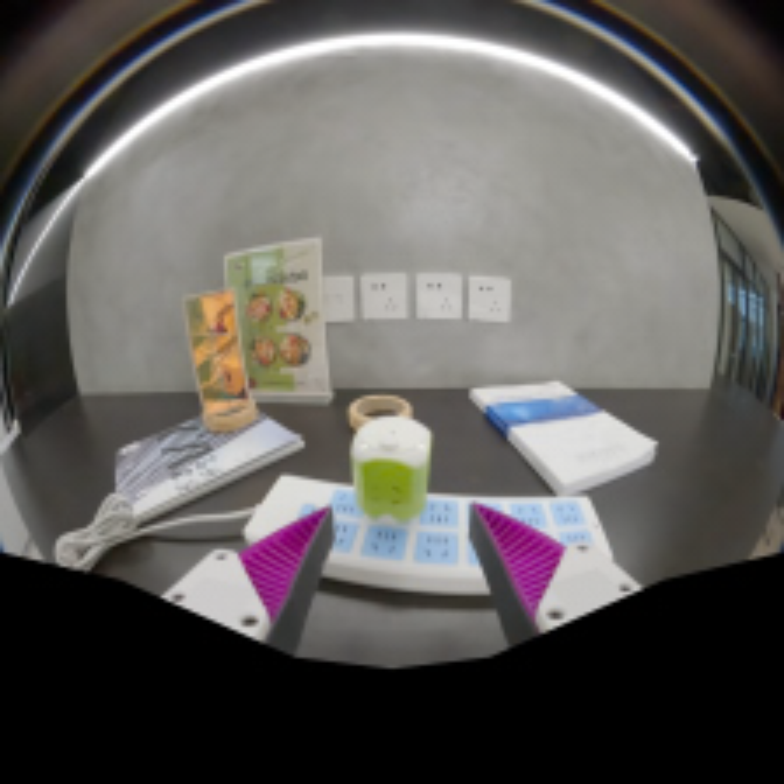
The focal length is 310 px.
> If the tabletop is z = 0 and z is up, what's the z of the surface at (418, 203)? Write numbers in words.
Thirty-eight centimetres.
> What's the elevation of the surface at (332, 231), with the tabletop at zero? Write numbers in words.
Thirty-three centimetres.
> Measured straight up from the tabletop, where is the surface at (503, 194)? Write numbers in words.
Forty-one centimetres.
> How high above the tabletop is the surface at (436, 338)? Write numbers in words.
Eleven centimetres.
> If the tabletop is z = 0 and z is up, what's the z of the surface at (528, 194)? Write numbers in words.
Forty-two centimetres.
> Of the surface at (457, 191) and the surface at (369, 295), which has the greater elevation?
The surface at (457, 191).
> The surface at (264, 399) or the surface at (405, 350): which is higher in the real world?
The surface at (405, 350).
